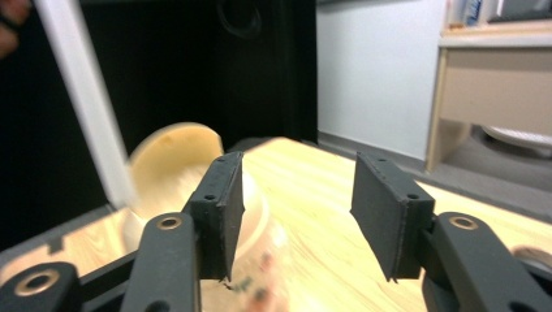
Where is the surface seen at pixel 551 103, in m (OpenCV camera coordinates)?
(1.086, -0.206, 1.110)

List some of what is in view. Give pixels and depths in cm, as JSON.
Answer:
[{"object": "container", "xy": [172, 152], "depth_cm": 25.2}]

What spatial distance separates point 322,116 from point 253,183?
1.811 metres

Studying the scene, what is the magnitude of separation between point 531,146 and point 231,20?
175.2 cm

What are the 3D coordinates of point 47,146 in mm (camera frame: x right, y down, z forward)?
(-815, -34, 1004)

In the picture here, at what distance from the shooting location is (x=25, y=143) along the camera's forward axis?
0.962 metres

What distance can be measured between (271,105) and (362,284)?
1.393 meters

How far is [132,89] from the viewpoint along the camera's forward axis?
1.226m

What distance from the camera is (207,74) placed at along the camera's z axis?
1400mm

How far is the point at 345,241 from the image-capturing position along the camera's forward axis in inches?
15.78

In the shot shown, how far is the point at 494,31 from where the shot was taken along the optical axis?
1.165 metres

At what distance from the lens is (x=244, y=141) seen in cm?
164.7

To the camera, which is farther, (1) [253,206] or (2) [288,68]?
(2) [288,68]

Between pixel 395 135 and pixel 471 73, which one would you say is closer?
pixel 471 73

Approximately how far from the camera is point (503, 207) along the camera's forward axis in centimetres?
125.2

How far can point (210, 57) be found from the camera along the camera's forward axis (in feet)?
4.534

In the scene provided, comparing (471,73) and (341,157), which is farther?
(471,73)

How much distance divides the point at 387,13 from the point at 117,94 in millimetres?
1330
